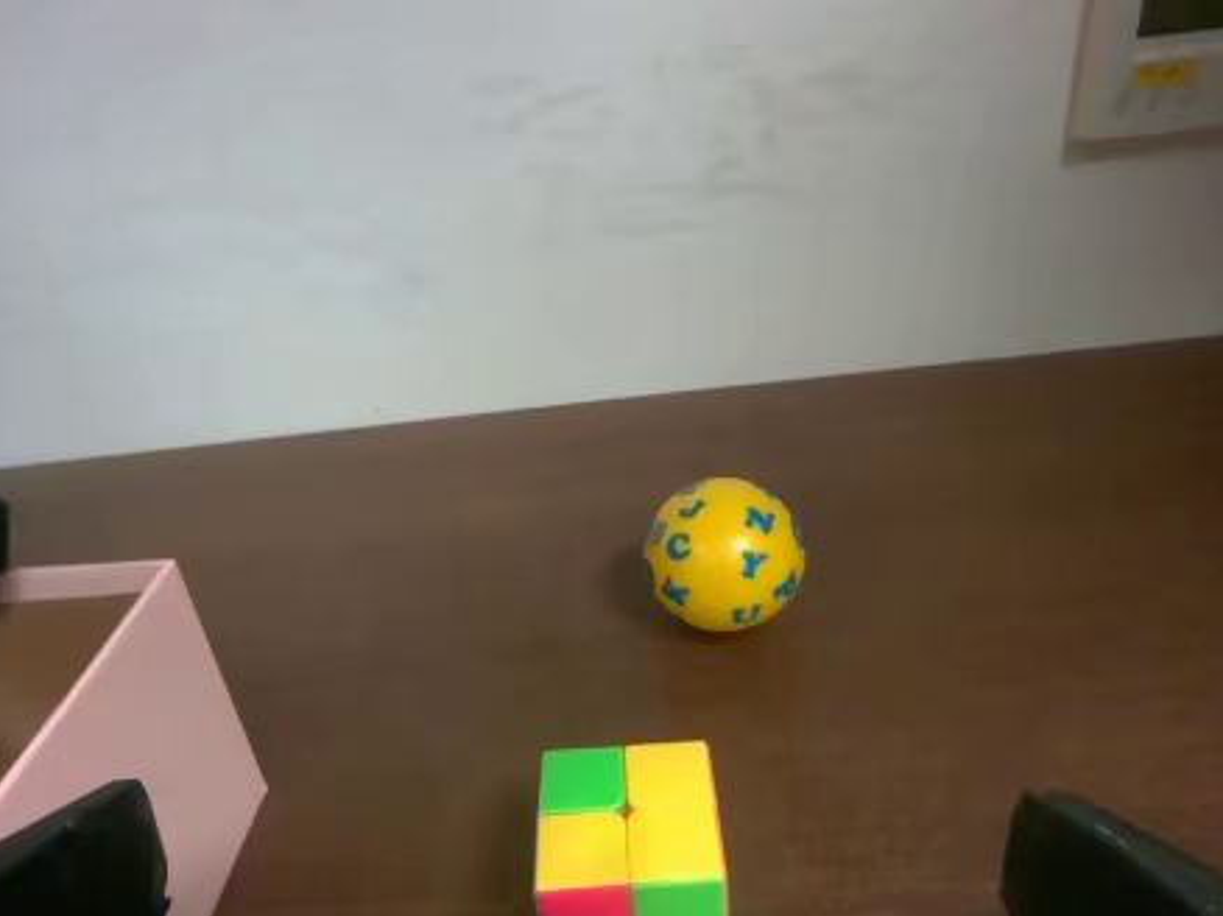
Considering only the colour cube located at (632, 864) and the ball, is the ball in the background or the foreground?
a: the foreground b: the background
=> b
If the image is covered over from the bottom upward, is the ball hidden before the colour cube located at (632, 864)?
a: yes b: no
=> b
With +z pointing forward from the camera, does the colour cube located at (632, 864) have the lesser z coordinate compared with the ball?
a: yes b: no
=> a
